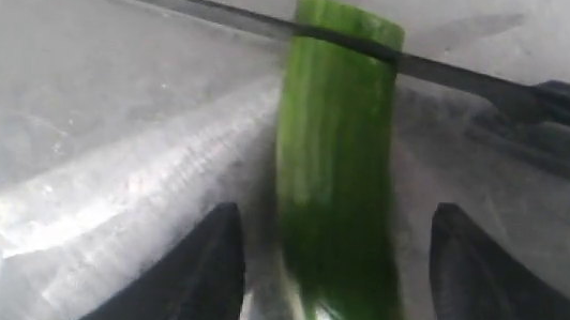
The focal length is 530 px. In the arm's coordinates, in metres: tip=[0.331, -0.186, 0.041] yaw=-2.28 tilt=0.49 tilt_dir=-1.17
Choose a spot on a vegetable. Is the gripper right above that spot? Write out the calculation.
Vegetable: at (339, 223)
Going straight down, the gripper lands at: (338, 242)
Error right in the picture ≈ -0.004 m
Error up in the picture ≈ 0.006 m
Picture right, in the arm's axes = (cos(yaw), sin(yaw)) = (cos(-2.28), sin(-2.28)) = (-0.651, -0.759)
Picture up, in the arm's axes = (-sin(yaw), cos(yaw)) = (0.759, -0.651)
Move = error right × picture right + error up × picture up = -0.004 × (-0.651, -0.759) + 0.006 × (0.759, -0.651) = (0.007, -0.001) m
Target = tip + move = (0.331, -0.186) + (0.007, -0.001) = (0.338, -0.187) m
Distance to move = √(0.007² + (-0.001)²) = 0.007 m
Lined up (within 0.02 m)? 0.007 < 0.02, so yes
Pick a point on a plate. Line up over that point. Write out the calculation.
Plate: at (119, 136)
Going straight down, the gripper lands at: (338, 242)
Error right in the picture ≈ -0.048 m
Error up in the picture ≈ 0.024 m
Picture right, in the arm's axes = (cos(yaw), sin(yaw)) = (cos(-2.28), sin(-2.28)) = (-0.651, -0.759)
Picture up, in the arm's axes = (-sin(yaw), cos(yaw)) = (0.759, -0.651)
Move = error right × picture right + error up × picture up = -0.048 × (-0.651, -0.759) + 0.024 × (0.759, -0.651) = (0.049, 0.021) m
Target = tip + move = (0.331, -0.186) + (0.049, 0.021) = (0.380, -0.165) m
Distance to move = √(0.049² + 0.021²) = 0.053 m
Lined up before the move (within 0.02 m)? 0.053 ≥ 0.02, so no
